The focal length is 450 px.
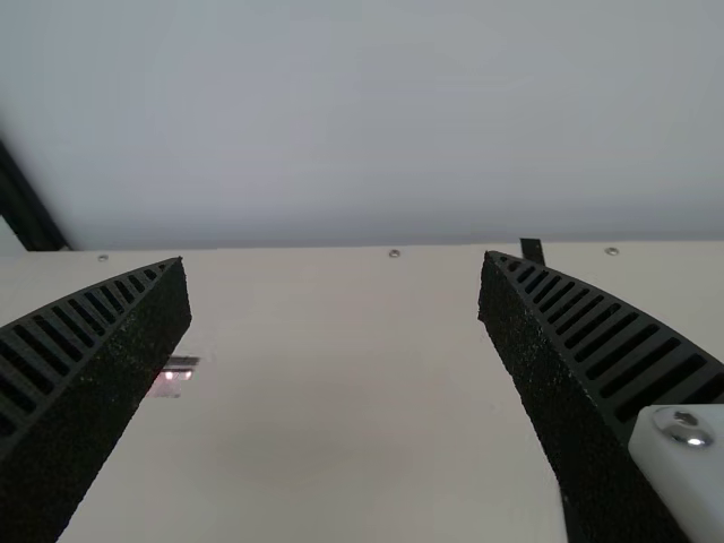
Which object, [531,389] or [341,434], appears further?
[341,434]

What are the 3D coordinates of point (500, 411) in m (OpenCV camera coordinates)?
(0.116, 0.118, 0.372)

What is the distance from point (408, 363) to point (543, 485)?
0.502 ft

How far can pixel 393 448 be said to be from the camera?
36.1cm

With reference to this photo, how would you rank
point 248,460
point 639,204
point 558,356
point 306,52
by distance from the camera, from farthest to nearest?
point 639,204
point 306,52
point 248,460
point 558,356

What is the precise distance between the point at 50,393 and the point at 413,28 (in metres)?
0.491

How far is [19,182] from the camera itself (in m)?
0.651

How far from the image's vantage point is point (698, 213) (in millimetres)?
539

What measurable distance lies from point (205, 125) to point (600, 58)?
18.33 inches

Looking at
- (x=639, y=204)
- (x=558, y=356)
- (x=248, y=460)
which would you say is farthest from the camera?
(x=639, y=204)

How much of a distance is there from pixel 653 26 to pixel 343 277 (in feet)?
1.357

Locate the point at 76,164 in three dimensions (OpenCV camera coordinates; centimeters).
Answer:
(-41.7, -15.5, 64.1)

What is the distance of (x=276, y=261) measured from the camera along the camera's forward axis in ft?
1.947

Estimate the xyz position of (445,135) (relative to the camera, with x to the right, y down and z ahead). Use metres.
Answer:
(0.099, -0.164, 0.536)

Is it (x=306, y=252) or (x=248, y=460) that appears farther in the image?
(x=306, y=252)

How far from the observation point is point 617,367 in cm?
7.5

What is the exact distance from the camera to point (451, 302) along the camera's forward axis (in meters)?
0.481

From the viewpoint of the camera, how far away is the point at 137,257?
2.161 ft

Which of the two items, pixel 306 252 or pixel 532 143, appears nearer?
pixel 532 143

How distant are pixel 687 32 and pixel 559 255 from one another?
24.9 cm

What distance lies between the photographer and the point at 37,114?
597 millimetres

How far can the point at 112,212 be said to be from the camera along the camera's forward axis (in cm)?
68.7

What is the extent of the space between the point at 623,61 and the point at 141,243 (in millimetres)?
703
